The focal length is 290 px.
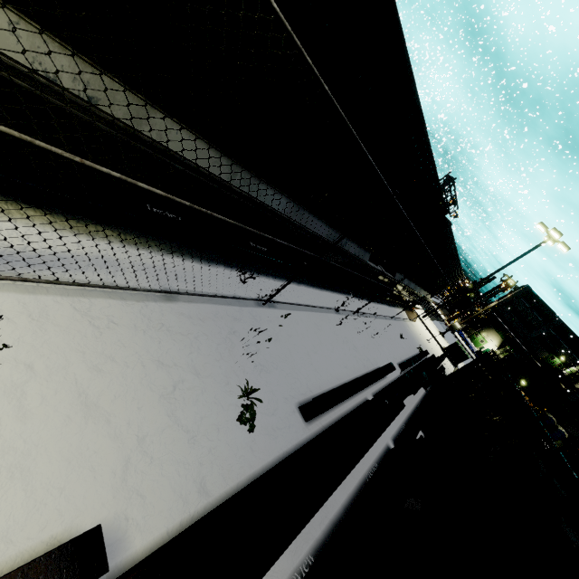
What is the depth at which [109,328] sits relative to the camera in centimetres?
310

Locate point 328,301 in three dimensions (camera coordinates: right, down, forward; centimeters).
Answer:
(118, 37, 866)

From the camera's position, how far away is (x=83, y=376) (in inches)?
104

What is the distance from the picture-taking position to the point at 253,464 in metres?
3.39

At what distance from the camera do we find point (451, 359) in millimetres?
20531

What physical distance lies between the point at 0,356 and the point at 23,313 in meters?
0.46

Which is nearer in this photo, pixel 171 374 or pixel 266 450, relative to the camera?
pixel 171 374

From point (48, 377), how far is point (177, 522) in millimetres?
1651

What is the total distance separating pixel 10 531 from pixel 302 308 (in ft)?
19.2

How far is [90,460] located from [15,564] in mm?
640

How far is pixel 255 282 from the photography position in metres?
5.88

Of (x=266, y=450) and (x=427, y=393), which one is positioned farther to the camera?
(x=427, y=393)

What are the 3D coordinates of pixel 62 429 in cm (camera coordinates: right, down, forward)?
(-179, 111, 229)

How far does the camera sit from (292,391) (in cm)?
481

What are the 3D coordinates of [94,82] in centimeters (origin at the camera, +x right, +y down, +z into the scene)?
(-161, -171, 239)

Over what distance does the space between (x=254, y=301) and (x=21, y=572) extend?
4292 mm

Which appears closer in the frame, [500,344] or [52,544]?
[52,544]

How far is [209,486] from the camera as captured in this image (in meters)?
2.87

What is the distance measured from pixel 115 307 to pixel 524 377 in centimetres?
5845

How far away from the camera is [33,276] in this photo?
2.76m

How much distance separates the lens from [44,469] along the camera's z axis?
6.80 ft

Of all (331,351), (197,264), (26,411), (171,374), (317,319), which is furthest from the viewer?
(317,319)

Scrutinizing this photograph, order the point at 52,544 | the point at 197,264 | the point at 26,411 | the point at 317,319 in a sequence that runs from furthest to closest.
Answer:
the point at 317,319 → the point at 197,264 → the point at 26,411 → the point at 52,544
